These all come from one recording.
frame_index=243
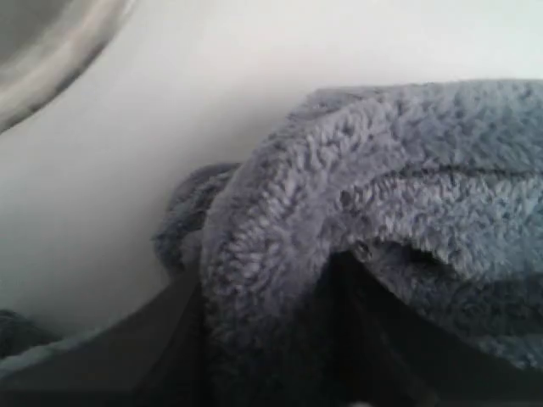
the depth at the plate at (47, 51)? 15.0 cm
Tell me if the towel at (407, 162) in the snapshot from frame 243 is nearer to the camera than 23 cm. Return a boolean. True
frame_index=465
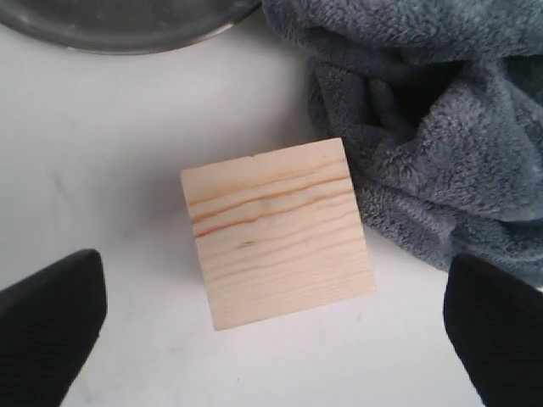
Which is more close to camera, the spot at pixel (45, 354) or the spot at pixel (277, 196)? The spot at pixel (45, 354)
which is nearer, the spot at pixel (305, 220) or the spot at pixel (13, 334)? The spot at pixel (13, 334)
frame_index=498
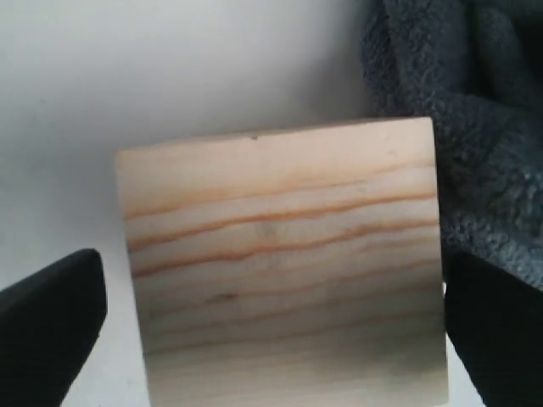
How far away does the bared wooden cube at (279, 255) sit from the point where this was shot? 10.4 cm
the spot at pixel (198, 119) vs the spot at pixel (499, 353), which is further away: The spot at pixel (198, 119)
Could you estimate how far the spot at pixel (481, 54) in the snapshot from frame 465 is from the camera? 20.4 cm
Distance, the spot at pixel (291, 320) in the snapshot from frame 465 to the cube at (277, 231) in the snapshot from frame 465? 11.1 cm
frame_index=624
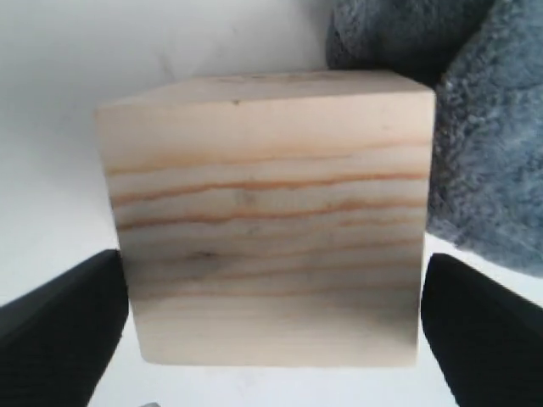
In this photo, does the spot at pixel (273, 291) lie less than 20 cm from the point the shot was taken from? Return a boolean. True
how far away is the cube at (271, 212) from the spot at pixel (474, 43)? 6.3 cm
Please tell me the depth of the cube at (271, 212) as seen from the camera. 10.3 cm
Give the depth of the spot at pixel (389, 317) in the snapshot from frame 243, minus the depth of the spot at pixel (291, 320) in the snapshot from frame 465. -19.9 cm
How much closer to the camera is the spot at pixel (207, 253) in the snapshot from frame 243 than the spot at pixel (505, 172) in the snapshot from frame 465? 12.0 cm
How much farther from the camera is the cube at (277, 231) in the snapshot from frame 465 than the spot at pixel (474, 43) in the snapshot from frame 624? 9.2 cm
